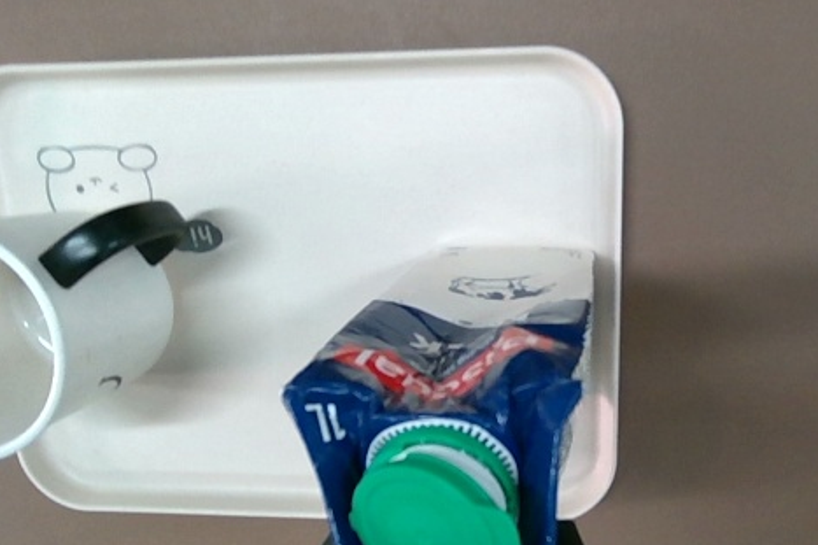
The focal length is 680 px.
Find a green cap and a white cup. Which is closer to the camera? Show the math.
Green cap: at (435, 507), depth ≈ 11.4 cm
White cup: at (56, 314), depth ≈ 24.4 cm
Comparison: 11.4 < 24.4
Closer to the camera: green cap
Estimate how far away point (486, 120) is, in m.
0.299
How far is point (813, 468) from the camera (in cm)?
32.6
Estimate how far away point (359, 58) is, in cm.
29.6
